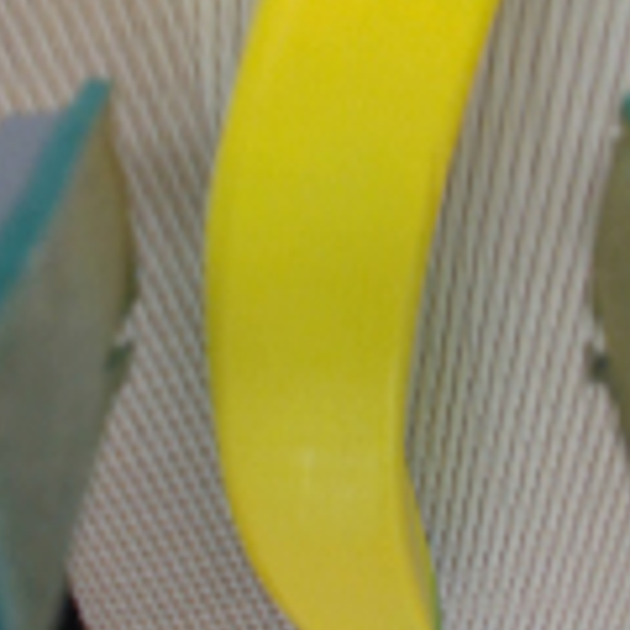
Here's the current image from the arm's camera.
<question>I'd like the distance from the camera to the spot at <160, 333>. Measure in inches. Digits only.</question>
<answer>4.2</answer>
<question>How far from the spot at <160, 333> is the woven placemat at <511, 427>? Measure in inches. Digits only.</question>
<answer>2.5</answer>
<question>Please tell me the depth of the spot at <459, 606> as seen from the camera. Measure in inches. Digits only.</question>
<answer>5.2</answer>
